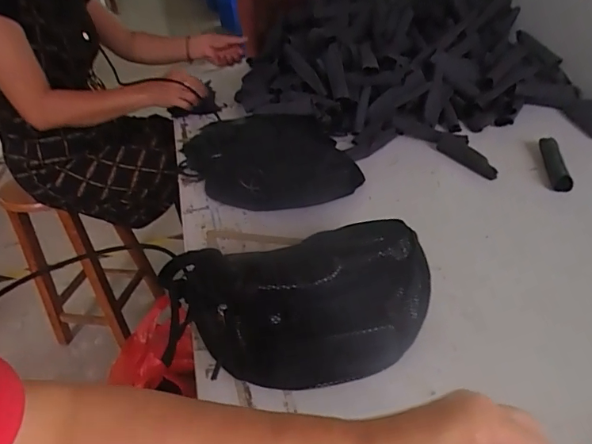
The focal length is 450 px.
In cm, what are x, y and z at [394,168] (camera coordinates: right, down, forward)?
(18.1, -9.9, 84.1)

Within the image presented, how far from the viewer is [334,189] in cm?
76.8

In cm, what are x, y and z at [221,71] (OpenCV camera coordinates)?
(-22.6, -45.4, 136.8)

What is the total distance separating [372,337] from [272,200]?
0.38m

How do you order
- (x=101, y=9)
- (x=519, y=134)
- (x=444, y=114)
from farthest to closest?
(x=101, y=9), (x=444, y=114), (x=519, y=134)

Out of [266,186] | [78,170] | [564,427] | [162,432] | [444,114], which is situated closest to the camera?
[162,432]

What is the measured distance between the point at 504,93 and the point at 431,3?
0.925 ft

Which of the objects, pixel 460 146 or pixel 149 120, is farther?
pixel 149 120

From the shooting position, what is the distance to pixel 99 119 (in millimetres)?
1082

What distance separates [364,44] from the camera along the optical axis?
993mm

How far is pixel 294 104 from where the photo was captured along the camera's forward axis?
104.2 centimetres

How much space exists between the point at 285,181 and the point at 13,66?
69.4 centimetres

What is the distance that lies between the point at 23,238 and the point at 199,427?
135.7cm

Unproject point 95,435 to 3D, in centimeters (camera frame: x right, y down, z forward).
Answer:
(-12.4, 13.2, 27.7)

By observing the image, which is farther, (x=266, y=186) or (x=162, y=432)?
(x=266, y=186)

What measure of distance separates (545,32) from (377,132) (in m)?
0.50

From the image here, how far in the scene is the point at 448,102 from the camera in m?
0.99

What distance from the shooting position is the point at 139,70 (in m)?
1.46

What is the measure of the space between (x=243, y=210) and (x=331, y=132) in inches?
12.78

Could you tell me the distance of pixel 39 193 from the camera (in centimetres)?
119.3

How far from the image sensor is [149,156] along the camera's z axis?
1.20 meters

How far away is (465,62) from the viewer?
104.4 centimetres
